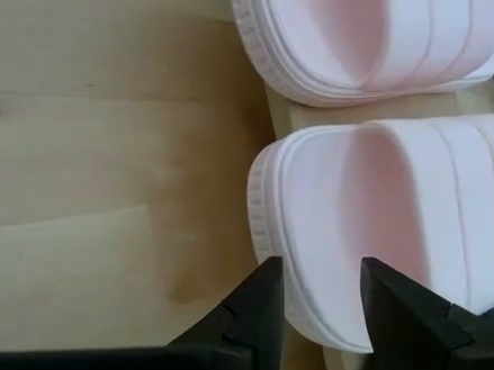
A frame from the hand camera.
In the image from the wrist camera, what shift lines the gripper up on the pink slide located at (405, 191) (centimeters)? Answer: right by 3.6, up by 1.1
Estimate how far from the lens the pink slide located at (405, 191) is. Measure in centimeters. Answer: 14.5
